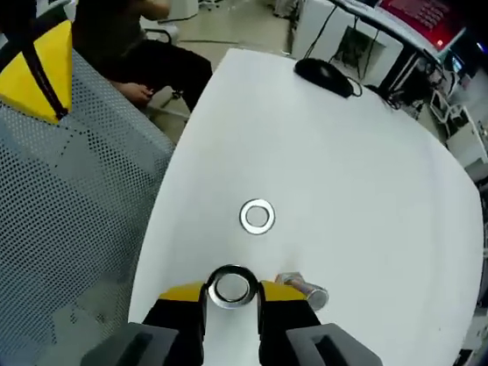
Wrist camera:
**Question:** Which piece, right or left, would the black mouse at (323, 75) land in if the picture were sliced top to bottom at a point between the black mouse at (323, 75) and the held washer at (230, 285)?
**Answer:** right

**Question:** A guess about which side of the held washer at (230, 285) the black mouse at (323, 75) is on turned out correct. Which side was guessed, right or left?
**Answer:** right

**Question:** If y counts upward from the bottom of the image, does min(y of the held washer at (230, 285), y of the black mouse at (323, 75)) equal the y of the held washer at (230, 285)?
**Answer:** yes

